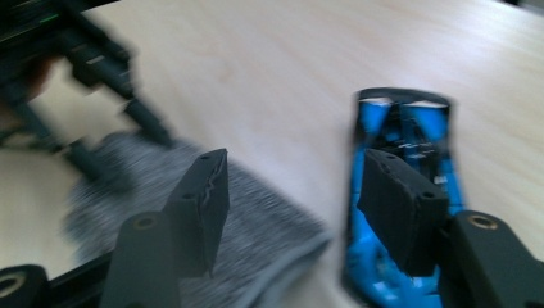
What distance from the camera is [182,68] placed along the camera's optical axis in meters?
0.305

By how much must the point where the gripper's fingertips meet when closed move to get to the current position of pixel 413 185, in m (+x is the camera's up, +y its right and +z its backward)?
(0.000, 0.029, 0.038)

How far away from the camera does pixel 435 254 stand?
0.232ft

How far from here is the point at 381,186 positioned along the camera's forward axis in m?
0.085

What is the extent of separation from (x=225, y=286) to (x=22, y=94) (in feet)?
0.462

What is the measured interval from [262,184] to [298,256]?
0.050 m

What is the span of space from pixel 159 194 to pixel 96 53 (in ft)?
0.317

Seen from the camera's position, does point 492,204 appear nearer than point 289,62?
Yes

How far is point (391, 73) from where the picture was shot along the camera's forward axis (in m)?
0.271

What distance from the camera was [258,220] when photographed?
149 millimetres

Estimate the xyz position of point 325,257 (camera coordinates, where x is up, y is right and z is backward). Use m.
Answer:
(-0.062, 0.033, -0.167)

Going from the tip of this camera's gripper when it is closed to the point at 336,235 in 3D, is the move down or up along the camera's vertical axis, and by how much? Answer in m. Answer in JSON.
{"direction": "down", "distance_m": 0.043}

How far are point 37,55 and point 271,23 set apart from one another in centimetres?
26.1

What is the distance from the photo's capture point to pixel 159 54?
0.326 metres

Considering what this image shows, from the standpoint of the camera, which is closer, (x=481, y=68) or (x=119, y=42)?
(x=119, y=42)

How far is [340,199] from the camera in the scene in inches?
7.50

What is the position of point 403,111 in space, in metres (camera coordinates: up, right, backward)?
(0.031, 0.094, -0.198)

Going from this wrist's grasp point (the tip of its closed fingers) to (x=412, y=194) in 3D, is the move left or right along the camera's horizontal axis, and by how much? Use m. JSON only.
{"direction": "right", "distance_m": 0.027}

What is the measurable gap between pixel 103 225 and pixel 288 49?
0.251m

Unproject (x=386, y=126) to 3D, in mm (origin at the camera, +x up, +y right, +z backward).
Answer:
(19, 80, -191)

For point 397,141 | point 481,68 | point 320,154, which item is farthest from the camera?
point 481,68

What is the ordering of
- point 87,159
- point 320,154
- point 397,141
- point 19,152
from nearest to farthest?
point 87,159
point 397,141
point 320,154
point 19,152

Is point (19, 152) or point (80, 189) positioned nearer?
point (80, 189)

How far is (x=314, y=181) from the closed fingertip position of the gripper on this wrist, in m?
0.092

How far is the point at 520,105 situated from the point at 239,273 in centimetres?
26.5

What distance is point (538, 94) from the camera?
0.238m

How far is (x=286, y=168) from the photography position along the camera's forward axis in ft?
0.688
